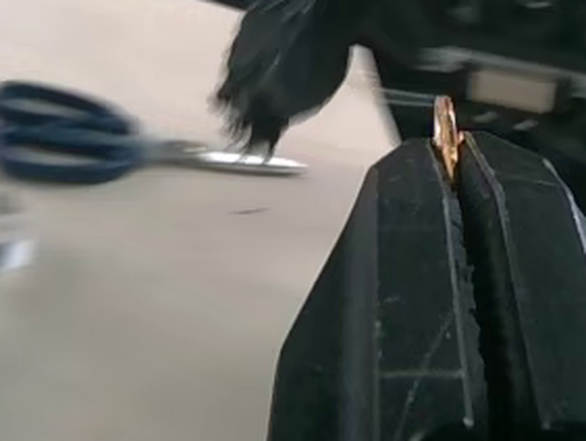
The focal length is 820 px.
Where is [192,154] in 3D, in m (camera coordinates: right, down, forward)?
(-0.051, -0.035, 0.432)

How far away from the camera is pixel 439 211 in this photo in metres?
0.074

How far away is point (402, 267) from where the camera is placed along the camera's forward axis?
2.65 inches

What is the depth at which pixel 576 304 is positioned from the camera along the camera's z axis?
63 mm

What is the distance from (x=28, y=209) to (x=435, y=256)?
31.9cm

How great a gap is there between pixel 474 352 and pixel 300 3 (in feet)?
0.377

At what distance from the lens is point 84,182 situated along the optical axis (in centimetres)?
38.8

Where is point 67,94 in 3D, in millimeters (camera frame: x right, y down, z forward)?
(-116, -66, 435)

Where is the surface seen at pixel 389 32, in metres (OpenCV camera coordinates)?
(0.022, -0.043, 0.182)

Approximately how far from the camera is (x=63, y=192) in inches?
14.96

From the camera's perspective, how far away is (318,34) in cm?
16.4

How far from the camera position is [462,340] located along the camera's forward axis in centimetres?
6.2

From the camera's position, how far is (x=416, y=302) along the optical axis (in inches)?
2.52

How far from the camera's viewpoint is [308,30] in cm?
16.1
